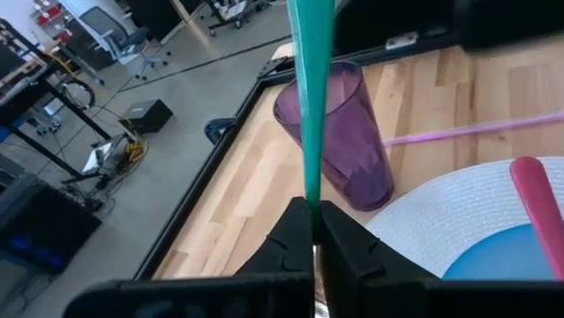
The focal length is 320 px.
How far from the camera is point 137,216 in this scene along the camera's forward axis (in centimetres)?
231.2

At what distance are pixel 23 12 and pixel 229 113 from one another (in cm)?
335.2

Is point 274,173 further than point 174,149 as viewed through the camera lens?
No

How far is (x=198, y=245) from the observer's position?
0.47m

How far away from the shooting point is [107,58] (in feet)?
15.82

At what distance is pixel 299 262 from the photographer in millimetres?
64

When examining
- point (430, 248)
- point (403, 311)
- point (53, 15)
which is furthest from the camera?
point (53, 15)

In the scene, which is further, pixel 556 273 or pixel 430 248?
pixel 430 248

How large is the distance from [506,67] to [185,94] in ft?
11.46

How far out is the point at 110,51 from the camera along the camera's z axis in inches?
181.55

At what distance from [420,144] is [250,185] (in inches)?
10.10

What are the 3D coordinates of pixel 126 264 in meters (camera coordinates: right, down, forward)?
(-0.968, 0.658, 1.984)

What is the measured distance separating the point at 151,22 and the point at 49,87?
8.325 feet

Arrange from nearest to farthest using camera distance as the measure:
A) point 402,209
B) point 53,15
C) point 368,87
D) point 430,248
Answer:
point 430,248, point 402,209, point 368,87, point 53,15

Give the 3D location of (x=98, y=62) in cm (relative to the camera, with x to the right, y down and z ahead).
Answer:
(-274.2, -144.6, 474.8)

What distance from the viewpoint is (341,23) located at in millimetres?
95

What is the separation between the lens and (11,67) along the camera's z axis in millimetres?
3029

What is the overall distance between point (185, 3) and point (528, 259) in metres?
5.66

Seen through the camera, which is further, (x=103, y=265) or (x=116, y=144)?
(x=116, y=144)

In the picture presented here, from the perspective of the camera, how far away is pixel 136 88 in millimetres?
4497

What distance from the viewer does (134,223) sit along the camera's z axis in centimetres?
227.2

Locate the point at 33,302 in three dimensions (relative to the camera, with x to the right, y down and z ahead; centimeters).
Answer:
(-170.9, 99.0, 219.8)

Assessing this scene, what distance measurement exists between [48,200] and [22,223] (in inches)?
8.03
